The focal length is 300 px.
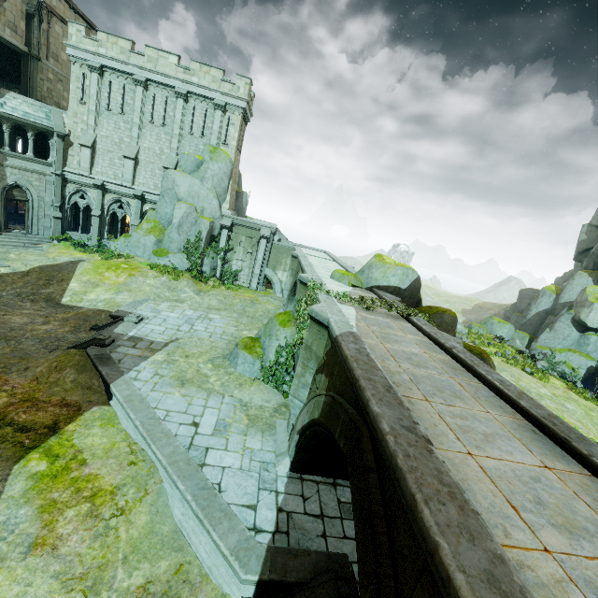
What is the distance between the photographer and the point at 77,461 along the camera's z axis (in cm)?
880

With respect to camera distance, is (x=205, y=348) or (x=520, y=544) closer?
(x=520, y=544)

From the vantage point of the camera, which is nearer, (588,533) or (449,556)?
(449,556)

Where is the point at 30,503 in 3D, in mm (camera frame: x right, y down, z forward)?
(-6907, 5249, 7688)

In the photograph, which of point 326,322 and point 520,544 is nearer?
point 520,544

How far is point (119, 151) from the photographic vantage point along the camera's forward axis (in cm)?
2497

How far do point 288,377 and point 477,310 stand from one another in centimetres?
7028

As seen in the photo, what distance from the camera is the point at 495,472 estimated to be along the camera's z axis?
4.08 metres

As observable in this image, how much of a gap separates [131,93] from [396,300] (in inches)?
1047

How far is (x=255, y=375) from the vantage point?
13.5 meters

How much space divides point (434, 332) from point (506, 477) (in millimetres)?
6138

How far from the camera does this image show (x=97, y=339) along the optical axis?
1309 centimetres

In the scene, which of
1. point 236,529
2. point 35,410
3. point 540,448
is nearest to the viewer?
point 540,448

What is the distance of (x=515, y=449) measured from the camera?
4734 millimetres

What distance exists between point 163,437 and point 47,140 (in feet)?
104

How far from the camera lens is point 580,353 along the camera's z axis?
97.0 feet

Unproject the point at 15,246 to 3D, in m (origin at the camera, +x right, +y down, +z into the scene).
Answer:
(-21.86, -4.07, 23.05)

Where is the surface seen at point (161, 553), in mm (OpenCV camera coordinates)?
(-3329, 6151, 7223)

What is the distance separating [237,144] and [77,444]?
81.6 ft

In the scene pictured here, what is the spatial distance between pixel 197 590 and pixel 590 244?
51947 mm

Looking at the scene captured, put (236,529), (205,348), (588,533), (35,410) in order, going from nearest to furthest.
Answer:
(588,533) < (236,529) < (35,410) < (205,348)

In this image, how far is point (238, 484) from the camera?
330 inches

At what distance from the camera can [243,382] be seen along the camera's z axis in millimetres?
12914
